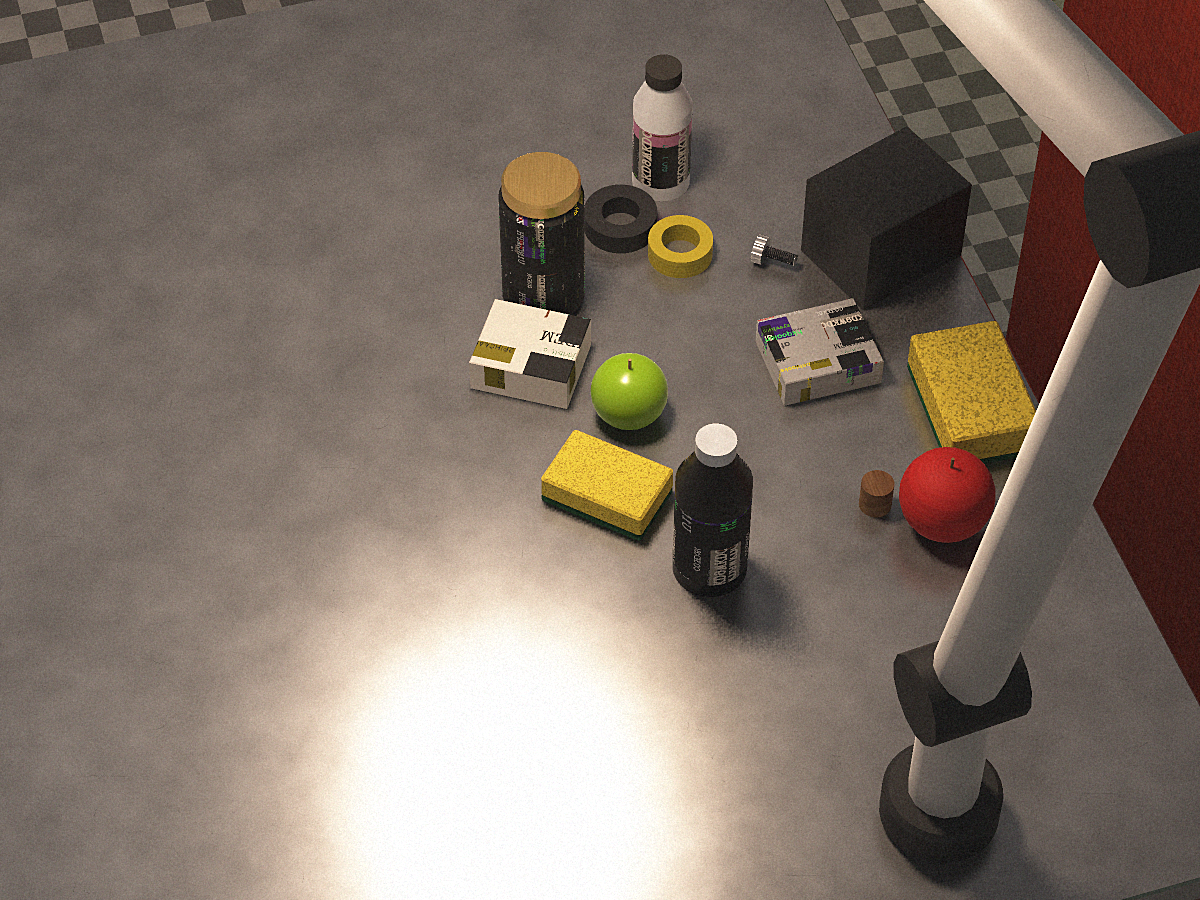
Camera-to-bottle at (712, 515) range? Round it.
2.0 meters.

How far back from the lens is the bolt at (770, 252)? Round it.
2.3 meters.

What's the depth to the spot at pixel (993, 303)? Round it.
3.6 meters.

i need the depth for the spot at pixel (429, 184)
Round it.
2.4 meters.

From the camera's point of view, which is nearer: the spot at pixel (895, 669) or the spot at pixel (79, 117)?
The spot at pixel (895, 669).

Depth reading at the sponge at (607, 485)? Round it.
2.1 meters.

